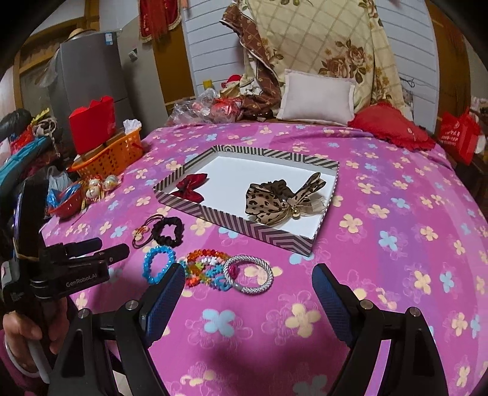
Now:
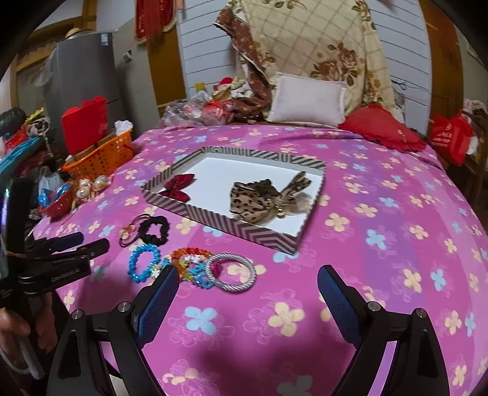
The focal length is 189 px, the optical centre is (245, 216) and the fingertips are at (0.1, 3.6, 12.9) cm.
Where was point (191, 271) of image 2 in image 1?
[208, 273]
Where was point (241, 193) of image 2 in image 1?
[257, 195]
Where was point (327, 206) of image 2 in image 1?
[341, 207]
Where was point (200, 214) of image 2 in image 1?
[215, 215]
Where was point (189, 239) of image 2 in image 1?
[204, 240]
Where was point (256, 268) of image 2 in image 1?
[273, 270]
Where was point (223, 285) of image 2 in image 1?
[240, 287]
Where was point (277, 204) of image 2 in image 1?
[292, 206]
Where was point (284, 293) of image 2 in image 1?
[300, 295]
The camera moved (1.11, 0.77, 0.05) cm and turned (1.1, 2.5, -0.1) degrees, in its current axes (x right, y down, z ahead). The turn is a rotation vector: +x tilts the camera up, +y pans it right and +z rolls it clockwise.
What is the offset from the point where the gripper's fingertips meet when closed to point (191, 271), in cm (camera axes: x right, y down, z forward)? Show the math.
Same point in image 1: (208, 273)
Lens distortion: small
With the camera's turn undone = (208, 273) rotated by (-1.1, -2.5, 0.1) degrees = (199, 277)
Shift in x = 199 - 191 = 8 px, too small to triangulate
Depth by eye: about 22.9 cm
Right of the camera: about -6.9 cm
Down from the camera: about 7.1 cm
From the fingertips = (right, down, depth) - fingertips = (-6.9, 7.1, 22.9) - (0.1, 3.6, 12.9) = (-7.0, 3.5, 10.0) cm
If I closed now, would that point be between the fingertips? no
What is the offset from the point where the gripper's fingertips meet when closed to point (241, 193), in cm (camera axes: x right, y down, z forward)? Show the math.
Same point in image 1: (257, 195)
Lens distortion: small
With the camera's turn undone = (257, 195) rotated by (-1.1, -2.5, 0.1) degrees = (249, 199)
Shift in x = 249 - 241 = 8 px, too small to triangulate
Depth by eye: about 27.6 cm
Right of the camera = (x - centre x) * depth / focal length = (241 - 245) * 27.6 / 189 = -0.6 cm
Down from the camera = (y - centre y) * depth / focal length = (193 - 216) * 27.6 / 189 = -3.4 cm
From the fingertips = (right, down, depth) - fingertips = (-0.6, -3.4, 27.6) - (0.1, 3.6, 12.9) = (-0.7, -7.0, 14.7) cm
If I closed now, would that point be between the fingertips? no
